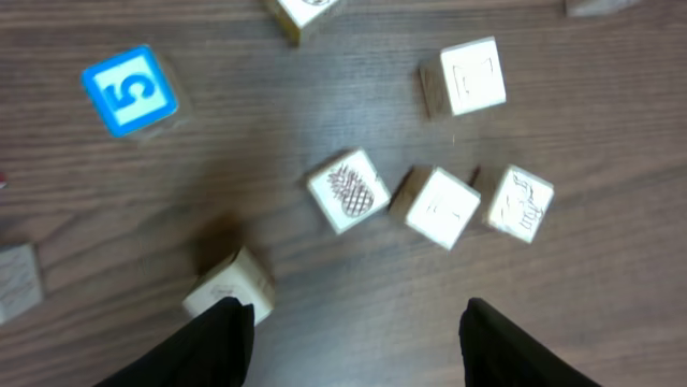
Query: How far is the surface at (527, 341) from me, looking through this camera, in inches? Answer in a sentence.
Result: The surface at (527, 341) appears at a camera distance of 3 in.
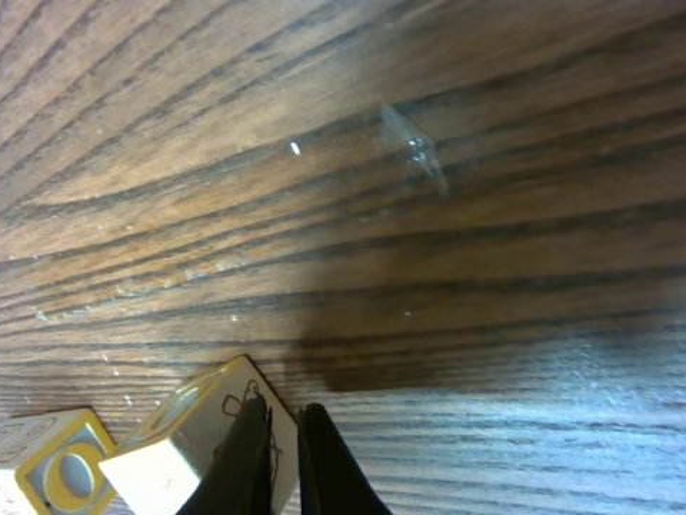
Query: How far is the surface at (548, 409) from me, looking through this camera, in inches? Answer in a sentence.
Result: The surface at (548, 409) appears at a camera distance of 3 in.
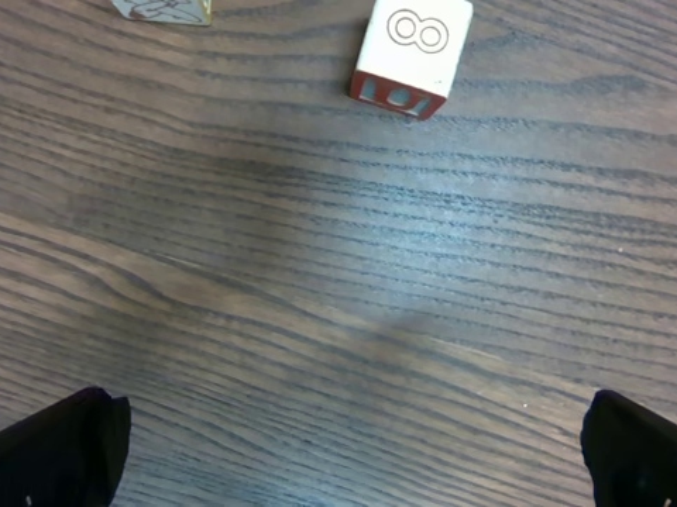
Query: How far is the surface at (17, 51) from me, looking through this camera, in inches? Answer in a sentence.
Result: The surface at (17, 51) appears at a camera distance of 6 in.
